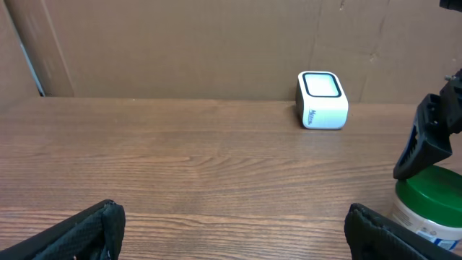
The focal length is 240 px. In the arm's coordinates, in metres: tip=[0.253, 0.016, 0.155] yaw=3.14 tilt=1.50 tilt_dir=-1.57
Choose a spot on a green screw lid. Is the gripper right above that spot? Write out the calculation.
Green screw lid: at (429, 206)
Spot straight below the gripper: below the picture
Error right in the picture ≈ 0.181 m
Error up in the picture ≈ 0.082 m
Picture right, in the arm's axes = (cos(yaw), sin(yaw)) = (cos(3.14), sin(3.14)) = (-1.000, 0.002)
Picture up, in the arm's axes = (-sin(yaw), cos(yaw)) = (-0.002, -1.000)
Move = error right * picture right + error up * picture up = 0.181 * (-1.000, 0.002) + 0.082 * (-0.002, -1.000) = (-0.181, -0.082) m
Goal = tip + move = (0.253, 0.016) + (-0.181, -0.082) = (0.072, -0.066) m
Distance to move = sqrt((-0.181)^2 + (-0.082)^2) = 0.199 m
Lined up (within 0.02 m)? 0.199 >= 0.02, so no
